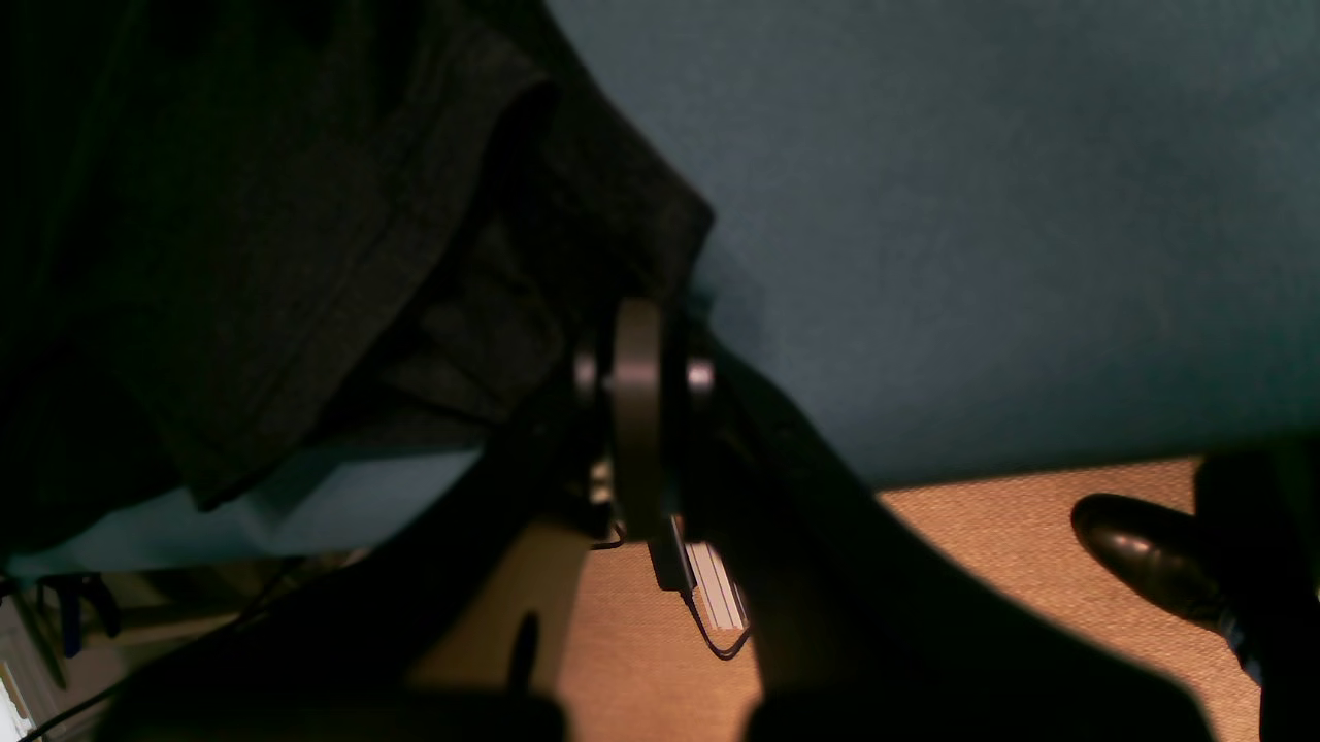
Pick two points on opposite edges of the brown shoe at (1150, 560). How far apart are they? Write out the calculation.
True size ≈ 10.3 cm
Edges: (1135, 590), (1175, 511)
Size in the image = √((1175 - 1135)² + (590 - 511)²) = 89 px
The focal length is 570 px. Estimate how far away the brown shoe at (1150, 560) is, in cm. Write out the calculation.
Distance = focal length × true size / size in the image = 570 × 10.3 / 89 = 66.0 cm
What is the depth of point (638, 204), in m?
0.122
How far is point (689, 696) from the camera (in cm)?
104.1
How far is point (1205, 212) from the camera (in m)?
0.089
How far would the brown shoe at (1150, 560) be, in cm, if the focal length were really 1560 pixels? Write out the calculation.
Distance = focal length × true size / size in the image = 1560 × 10.3 / 89 = 180.5 cm
